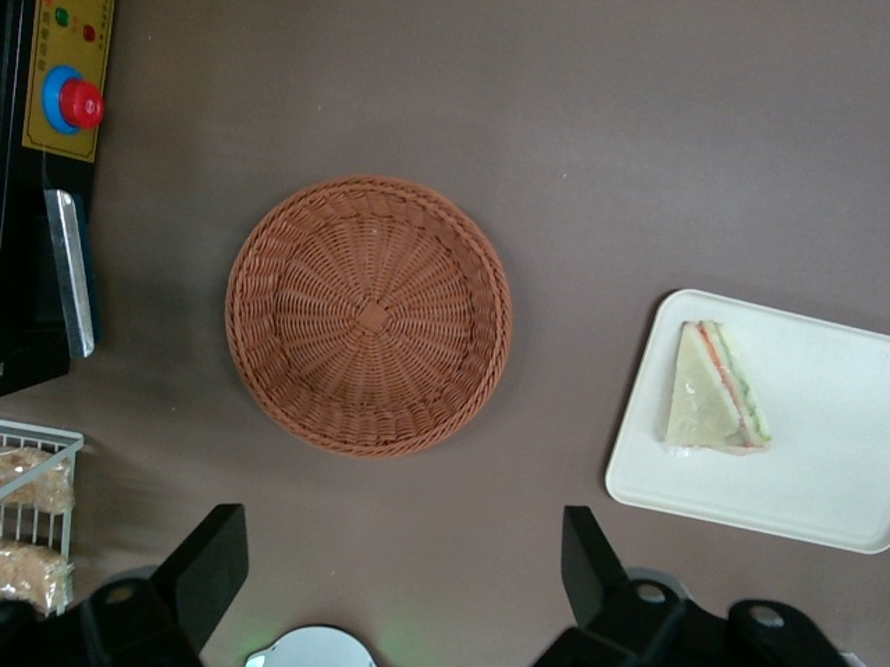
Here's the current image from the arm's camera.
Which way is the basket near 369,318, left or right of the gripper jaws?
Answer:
left
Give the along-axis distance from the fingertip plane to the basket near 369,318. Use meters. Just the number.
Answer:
0.437
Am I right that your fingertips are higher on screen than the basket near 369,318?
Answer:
no
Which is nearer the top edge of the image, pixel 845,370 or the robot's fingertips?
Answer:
pixel 845,370
